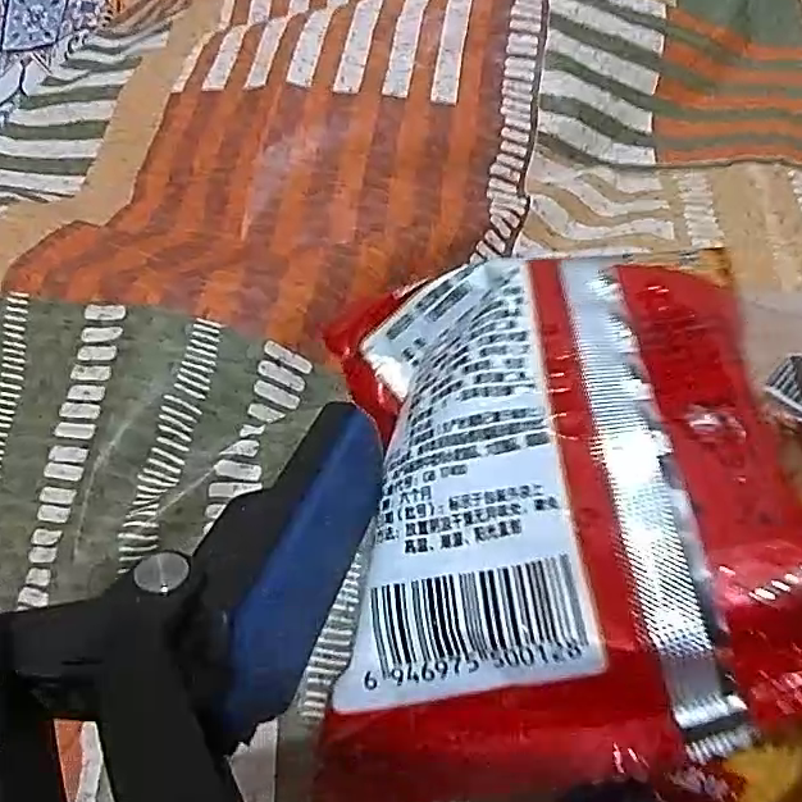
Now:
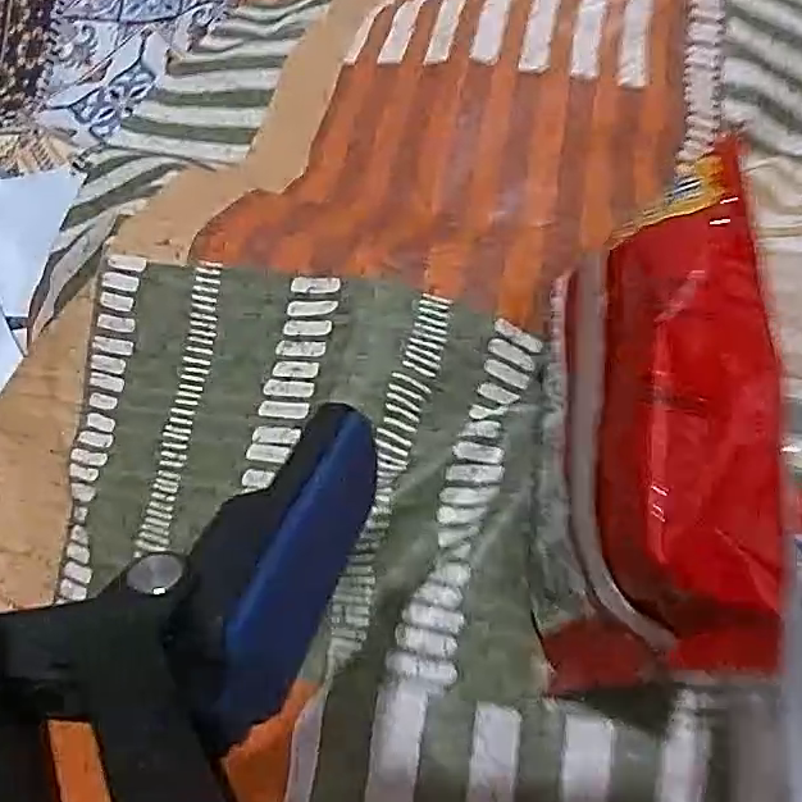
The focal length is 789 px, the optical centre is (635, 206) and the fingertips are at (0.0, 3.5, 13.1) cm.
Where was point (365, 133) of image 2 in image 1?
[184, 162]
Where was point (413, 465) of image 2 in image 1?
[180, 483]
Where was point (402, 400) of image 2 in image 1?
[174, 421]
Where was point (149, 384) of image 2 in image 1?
out of view
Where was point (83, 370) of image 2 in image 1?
out of view
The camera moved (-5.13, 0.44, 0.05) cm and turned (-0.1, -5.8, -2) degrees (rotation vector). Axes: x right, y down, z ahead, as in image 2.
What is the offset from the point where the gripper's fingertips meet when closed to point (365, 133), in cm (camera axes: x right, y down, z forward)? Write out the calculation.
Same point in image 1: (184, 162)
Lens distortion: too large to triangulate
Depth ≈ 33.6 cm
Right of the camera ≈ -12.0 cm
Down from the camera ≈ -3.3 cm
Offset = (right, down, depth) − fingertips = (-12.0, -3.3, 33.6) − (0.0, 3.5, 13.1) = (-12.0, -6.8, 20.5) cm
Would closing now pinch that exact spot? no
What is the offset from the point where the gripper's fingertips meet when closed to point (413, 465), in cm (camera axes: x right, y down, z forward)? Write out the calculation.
Same point in image 1: (180, 483)
Lens distortion: too large to triangulate
Depth ≈ 19.3 cm
Right of the camera ≈ -5.8 cm
Down from the camera ≈ 6.8 cm
Offset = (right, down, depth) − fingertips = (-5.8, 6.8, 19.3) − (0.0, 3.5, 13.1) = (-5.8, 3.3, 6.2) cm
Would closing now pinch that exact spot? no
